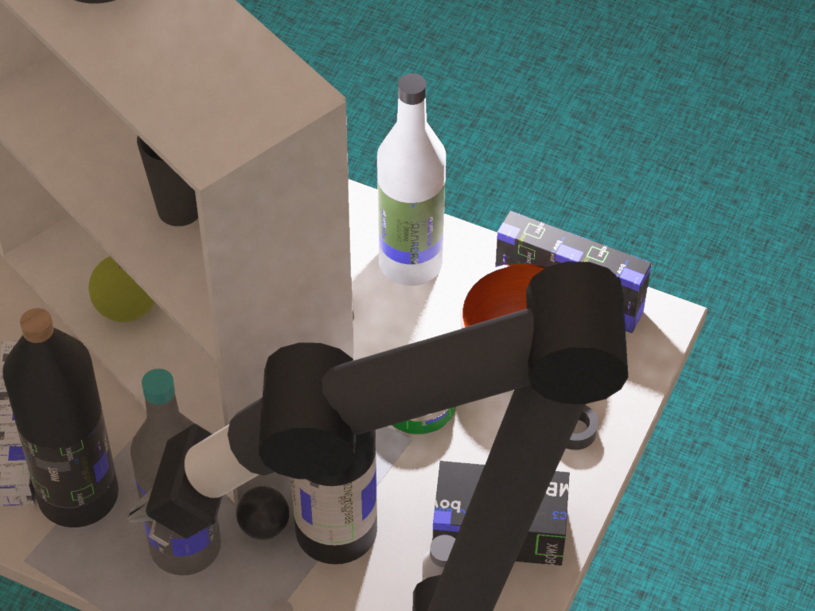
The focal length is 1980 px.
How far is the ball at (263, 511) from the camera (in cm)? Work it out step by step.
Actual size ≈ 5.6 cm
Edges: (243, 531), (281, 494)
Apparent size = √((281 - 243)² + (531 - 494)²) = 53 px
Distance = focal length × actual size / apparent size = 1980 × 5.6 / 53 = 209.2 cm
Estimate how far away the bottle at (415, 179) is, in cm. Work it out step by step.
Actual size ≈ 7.4 cm
Edges: (377, 179), (444, 179)
Apparent size = 444 - 377 = 67 px
Distance = focal length × actual size / apparent size = 1980 × 7.4 / 67 = 218.7 cm
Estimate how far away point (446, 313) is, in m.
2.294
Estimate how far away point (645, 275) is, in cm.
221.3
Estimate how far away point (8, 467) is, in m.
2.120
